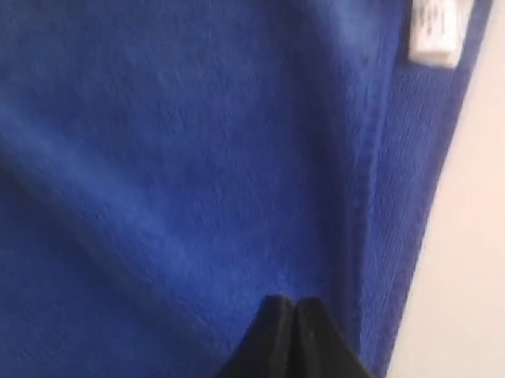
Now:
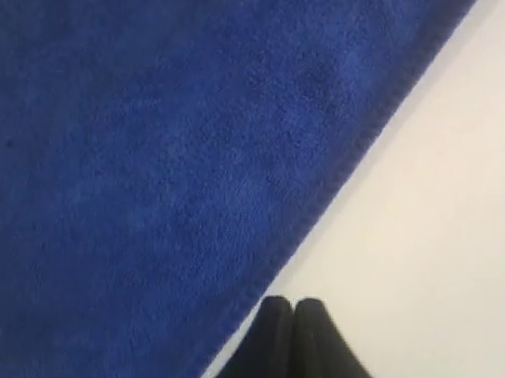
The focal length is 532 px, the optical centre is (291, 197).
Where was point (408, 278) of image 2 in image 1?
out of view
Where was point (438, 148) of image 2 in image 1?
[474, 347]
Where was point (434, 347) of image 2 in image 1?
out of view
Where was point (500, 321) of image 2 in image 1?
out of view
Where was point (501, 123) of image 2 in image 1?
out of view
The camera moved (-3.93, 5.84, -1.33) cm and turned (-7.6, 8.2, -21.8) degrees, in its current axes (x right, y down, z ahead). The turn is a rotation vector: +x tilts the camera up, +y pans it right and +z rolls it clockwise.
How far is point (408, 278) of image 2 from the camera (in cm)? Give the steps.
In image 1: out of view, so can't triangulate
Estimated depth: about 20.5 cm
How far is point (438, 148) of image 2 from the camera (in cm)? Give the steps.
In image 1: (474, 347)
Lens distortion: small
Corrected for the turn = (474, 347) rotated by (7.6, -8.2, 21.8) degrees = (339, 311)
Shift in y = 311 - 148 = 163 px
Pixels from centre = 311 - 197 = 114 px
Depth = (focal length * move down - pixels from centre * move ahead) / shift = (532 * 5.84 - 114 * (-1.33)) / 163 = (3106.88 - (-151.62)) / 163 = 3258.5 / 163 = 20.0 cm
